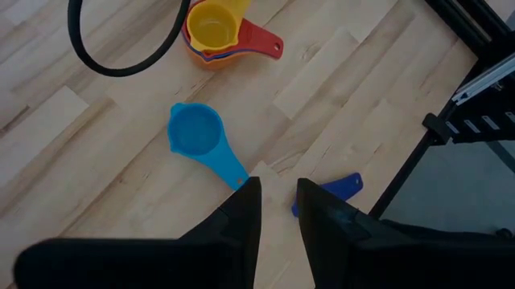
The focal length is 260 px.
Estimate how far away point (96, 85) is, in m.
0.361
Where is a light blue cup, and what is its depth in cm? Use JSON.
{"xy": [196, 131], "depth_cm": 36.3}
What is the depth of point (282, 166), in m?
0.409
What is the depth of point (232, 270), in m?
0.045
